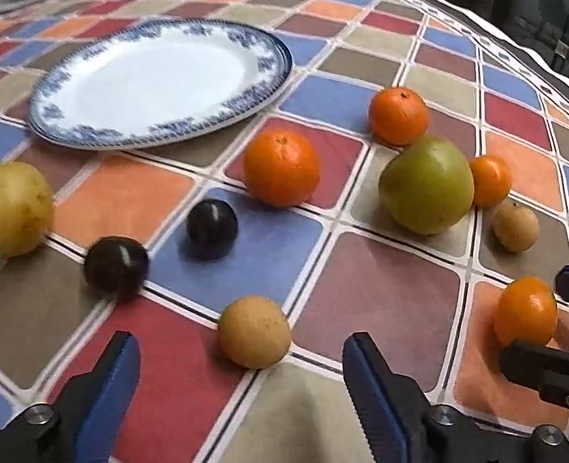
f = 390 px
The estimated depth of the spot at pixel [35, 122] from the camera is 232 mm.
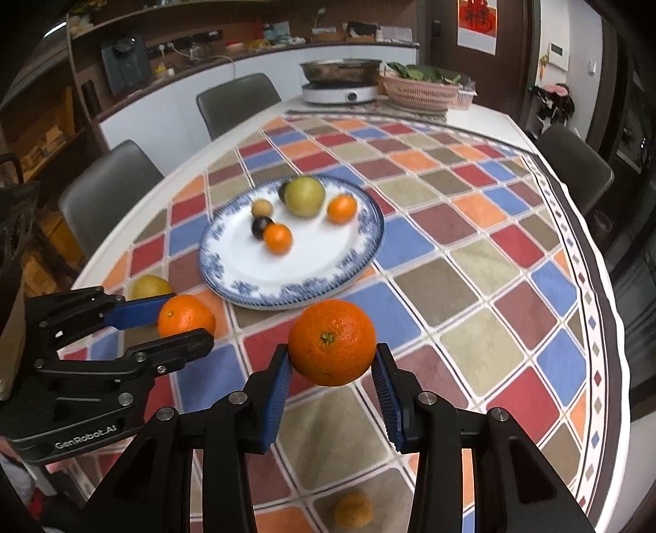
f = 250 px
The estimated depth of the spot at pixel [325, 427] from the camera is 165 mm.
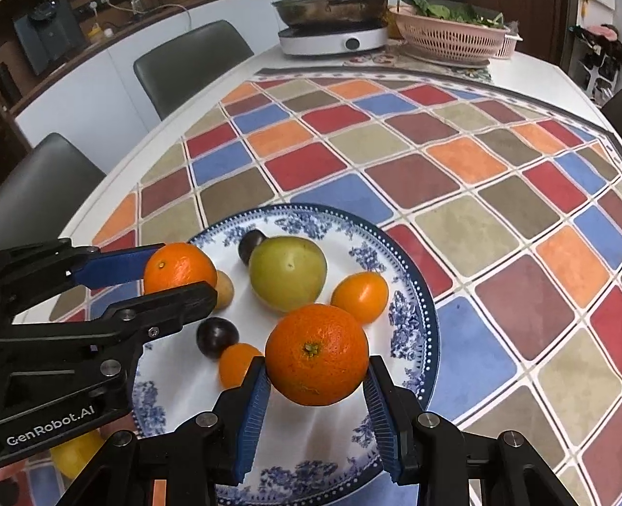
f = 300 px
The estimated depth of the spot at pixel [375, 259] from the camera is 197 mm.
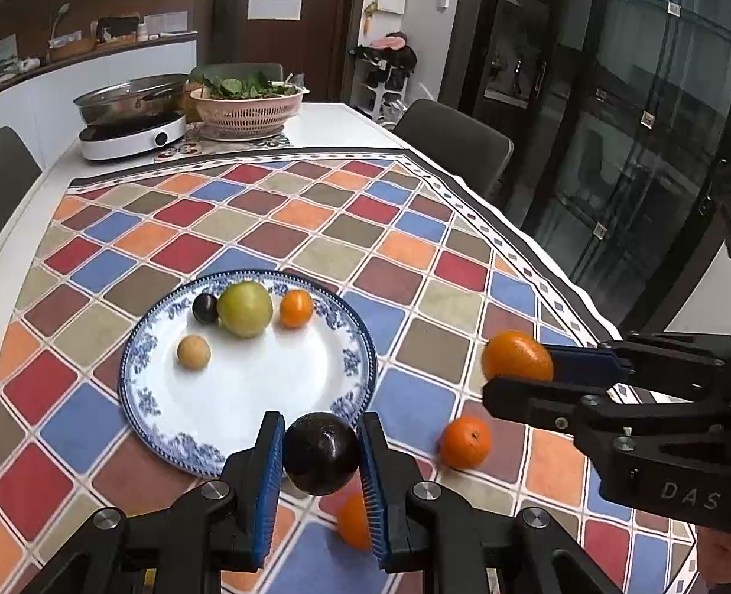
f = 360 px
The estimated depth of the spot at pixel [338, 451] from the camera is 101 mm.
